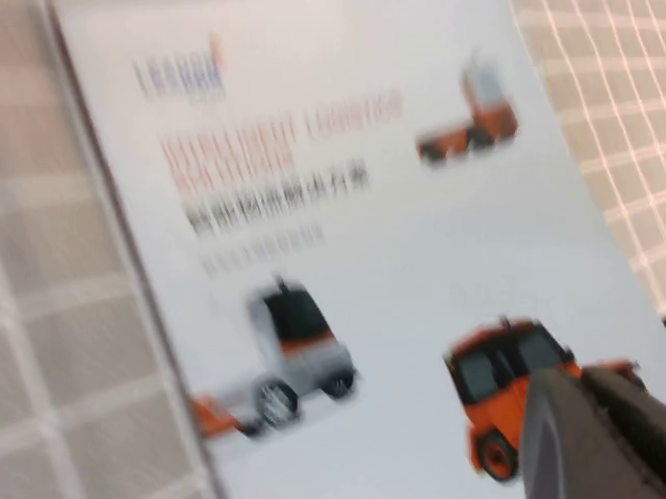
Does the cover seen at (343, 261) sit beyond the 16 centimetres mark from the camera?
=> Yes
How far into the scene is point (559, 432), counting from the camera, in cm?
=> 8.8
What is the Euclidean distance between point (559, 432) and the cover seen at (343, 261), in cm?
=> 25.9
